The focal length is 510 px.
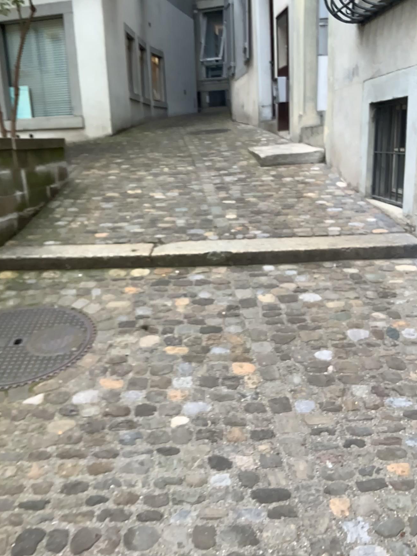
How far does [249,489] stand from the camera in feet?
5.54

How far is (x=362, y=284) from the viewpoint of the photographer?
2.92 meters

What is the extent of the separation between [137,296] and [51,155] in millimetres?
2011

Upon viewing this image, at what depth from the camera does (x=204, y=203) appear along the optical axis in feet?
13.8

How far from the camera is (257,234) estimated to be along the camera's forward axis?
3.51 m

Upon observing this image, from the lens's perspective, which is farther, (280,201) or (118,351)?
(280,201)

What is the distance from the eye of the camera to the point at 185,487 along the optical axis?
5.56ft

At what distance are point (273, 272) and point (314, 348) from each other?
32.2 inches

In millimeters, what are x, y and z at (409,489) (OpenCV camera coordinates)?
(655, 690, 1669)

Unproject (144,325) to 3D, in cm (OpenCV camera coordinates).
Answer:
(-32, 24, 258)

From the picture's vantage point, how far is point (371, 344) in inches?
94.1

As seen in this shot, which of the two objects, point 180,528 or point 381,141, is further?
point 381,141

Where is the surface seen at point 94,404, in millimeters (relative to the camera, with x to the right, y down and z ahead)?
(-458, 507, 2055)

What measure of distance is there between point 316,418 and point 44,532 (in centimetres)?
103

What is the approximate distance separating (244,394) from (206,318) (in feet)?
2.01

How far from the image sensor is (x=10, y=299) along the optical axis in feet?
9.48

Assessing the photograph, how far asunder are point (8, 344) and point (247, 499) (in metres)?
1.42

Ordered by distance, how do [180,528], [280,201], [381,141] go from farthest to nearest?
1. [280,201]
2. [381,141]
3. [180,528]

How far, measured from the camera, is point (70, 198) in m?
4.41

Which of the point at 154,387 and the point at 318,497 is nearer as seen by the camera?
the point at 318,497

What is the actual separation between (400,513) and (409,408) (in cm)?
49

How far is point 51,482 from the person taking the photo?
171 cm

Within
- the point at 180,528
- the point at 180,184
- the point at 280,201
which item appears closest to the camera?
the point at 180,528
